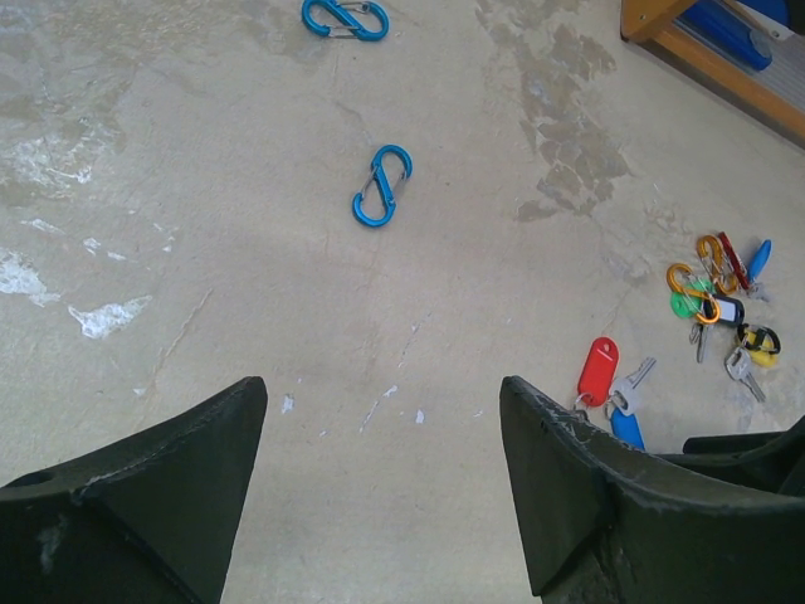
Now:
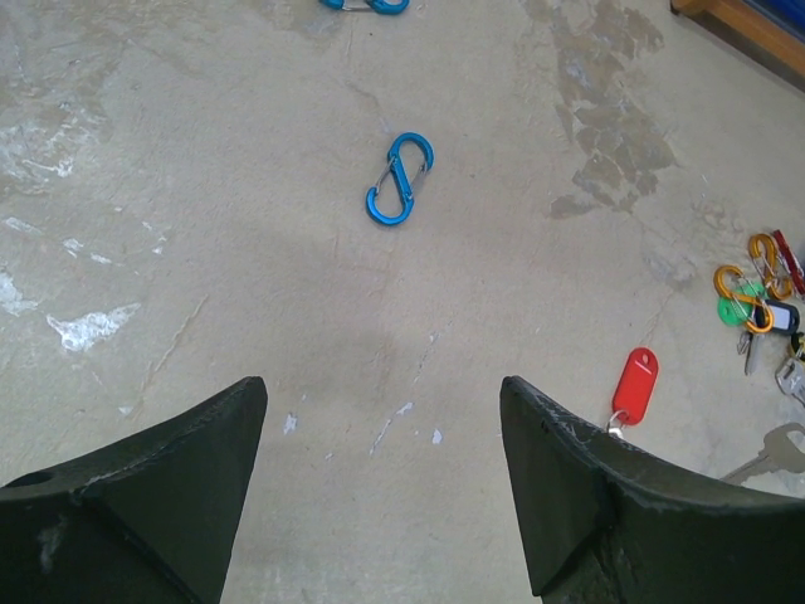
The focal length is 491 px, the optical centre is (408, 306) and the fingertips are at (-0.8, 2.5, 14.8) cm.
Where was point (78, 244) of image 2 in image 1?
[96, 243]
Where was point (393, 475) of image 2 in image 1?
[380, 451]
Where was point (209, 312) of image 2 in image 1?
[214, 304]
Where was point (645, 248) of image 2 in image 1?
[604, 248]
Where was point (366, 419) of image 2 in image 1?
[356, 400]
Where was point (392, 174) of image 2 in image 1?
[376, 182]
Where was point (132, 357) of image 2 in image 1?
[145, 344]
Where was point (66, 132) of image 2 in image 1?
[85, 144]
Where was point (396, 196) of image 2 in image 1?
[380, 201]
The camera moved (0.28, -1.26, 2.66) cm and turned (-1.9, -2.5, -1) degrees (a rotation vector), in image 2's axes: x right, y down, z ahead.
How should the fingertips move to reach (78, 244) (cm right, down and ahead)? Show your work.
Match in image 1: (96, 243)
Lens distortion: small
Corrected for the turn = (96, 243) rotated by (1.9, 2.5, 1) degrees = (125, 223)
Shift in x = 125 - 78 = 47 px
Pixels from centre = 125 - 408 = -283 px
Depth = (focal length * move right - pixels from centre * move ahead) / shift = (491 * 0.28 - (-283) * 2.66) / 47 = (137.48 - (-752.78)) / 47 = 890.26 / 47 = 18.9 cm
Right of the camera ≈ -12.9 cm
Down from the camera ≈ -2.4 cm
From the fingertips = (right, down, depth) - fingertips = (-12.9, -2.4, 18.9) - (-0.8, 2.5, 14.8) = (-12.1, -4.9, 4.1) cm
Between the fingers? no
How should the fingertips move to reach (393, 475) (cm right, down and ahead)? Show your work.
Match in image 1: (380, 451)
Lens distortion: small
Corrected for the turn = (380, 451) rotated by (1.9, 2.5, 1) degrees = (399, 433)
Shift in y = 433 - 475 = -42 px
Pixels from centre = 433 - 306 = 127 px
Depth = (focal length * move down - pixels from centre * move ahead) / shift = (491 * (-1.26) - 127 * 2.66) / (-42) = (-618.66 - 337.82) / (-42) = -956.48 / (-42) = 22.8 cm
Right of the camera = (x - centre x) * depth / focal length = (393 - 408) * 22.8 / 491 = -0.7 cm
Down from the camera = (y - centre y) * depth / focal length = (475 - 306) * 22.8 / 491 = 7.8 cm
From the fingertips = (right, down, depth) - fingertips = (-0.7, 7.8, 22.8) - (-0.8, 2.5, 14.8) = (0.1, 5.3, 8.0) cm
Between the fingers? no
